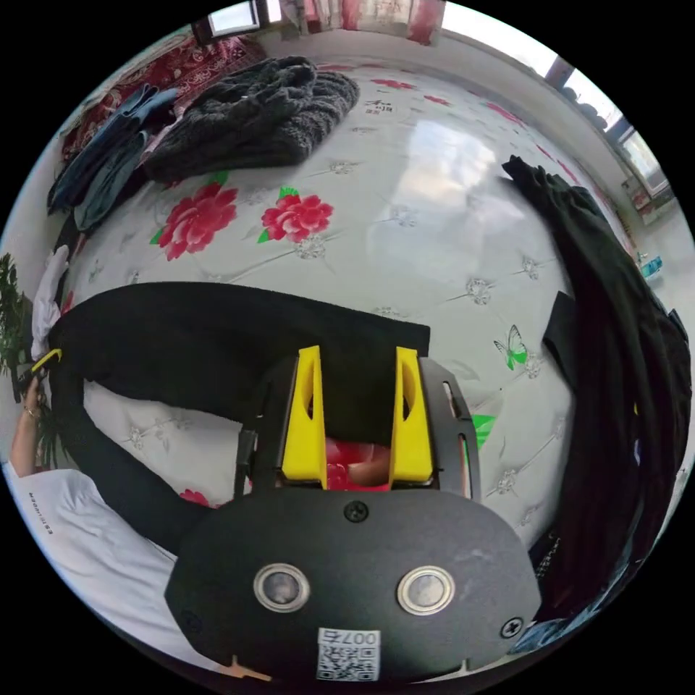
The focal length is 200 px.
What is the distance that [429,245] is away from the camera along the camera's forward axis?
23.0 cm

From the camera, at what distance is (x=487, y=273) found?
229 mm

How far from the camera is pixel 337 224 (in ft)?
0.757

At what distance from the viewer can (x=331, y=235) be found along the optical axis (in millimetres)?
229

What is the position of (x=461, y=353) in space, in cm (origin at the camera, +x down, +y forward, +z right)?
(-0.1, 21.7, 13.1)

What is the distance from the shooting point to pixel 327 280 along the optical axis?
0.223 m

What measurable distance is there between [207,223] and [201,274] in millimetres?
97

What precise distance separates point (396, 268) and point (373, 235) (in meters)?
0.054

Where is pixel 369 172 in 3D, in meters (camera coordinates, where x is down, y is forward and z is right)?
(-0.285, 0.242, 0.032)

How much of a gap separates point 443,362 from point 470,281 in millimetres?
115

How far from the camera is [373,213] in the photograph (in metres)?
0.233

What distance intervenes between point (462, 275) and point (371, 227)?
0.433 feet

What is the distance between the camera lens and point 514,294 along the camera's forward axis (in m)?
0.227

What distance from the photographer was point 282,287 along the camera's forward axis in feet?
0.725

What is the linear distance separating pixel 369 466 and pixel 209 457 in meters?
0.198

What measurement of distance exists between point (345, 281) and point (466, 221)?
21.7 centimetres

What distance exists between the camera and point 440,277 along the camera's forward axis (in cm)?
22.6

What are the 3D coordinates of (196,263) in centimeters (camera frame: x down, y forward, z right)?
(-13.0, 22.4, -21.8)
